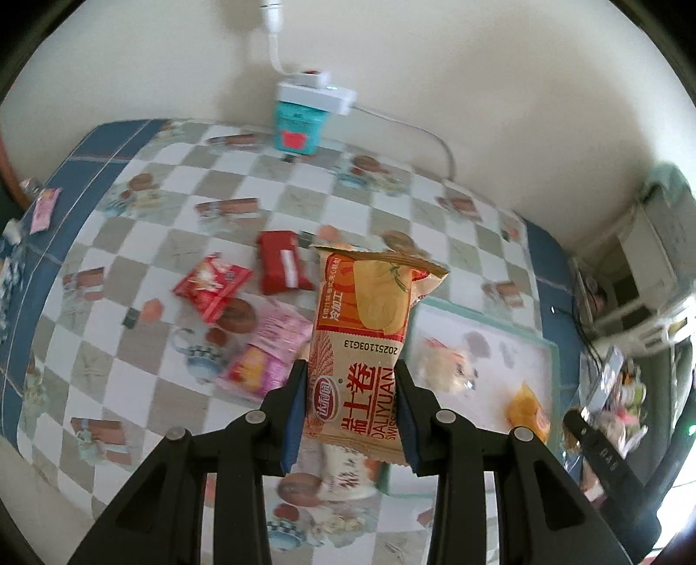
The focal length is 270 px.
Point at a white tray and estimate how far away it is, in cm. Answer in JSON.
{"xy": [512, 331], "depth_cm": 34.4}
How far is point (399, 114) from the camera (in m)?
0.383
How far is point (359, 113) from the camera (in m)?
0.392
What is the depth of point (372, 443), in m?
0.100
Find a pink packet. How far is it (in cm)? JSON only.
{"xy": [270, 348], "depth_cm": 24.1}
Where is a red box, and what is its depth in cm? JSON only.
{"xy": [283, 267], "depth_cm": 28.7}
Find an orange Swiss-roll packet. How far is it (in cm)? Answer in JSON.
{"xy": [363, 348], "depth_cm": 10.1}
